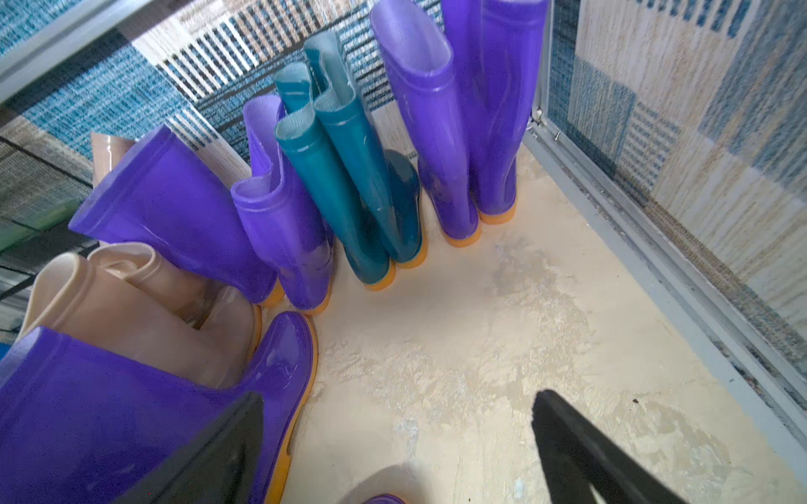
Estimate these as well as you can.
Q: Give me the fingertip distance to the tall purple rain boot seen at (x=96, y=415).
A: Distance is 26.6 cm.
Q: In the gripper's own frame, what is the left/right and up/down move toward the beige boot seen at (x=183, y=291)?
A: You'd move 31.2 cm left and 14.3 cm down.
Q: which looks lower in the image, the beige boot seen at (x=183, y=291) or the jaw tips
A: In the image, the jaw tips appear lower than the beige boot seen at (x=183, y=291).
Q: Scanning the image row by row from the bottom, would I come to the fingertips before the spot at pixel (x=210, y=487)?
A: No.
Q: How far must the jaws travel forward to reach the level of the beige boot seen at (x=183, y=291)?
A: 27.3 cm ahead.
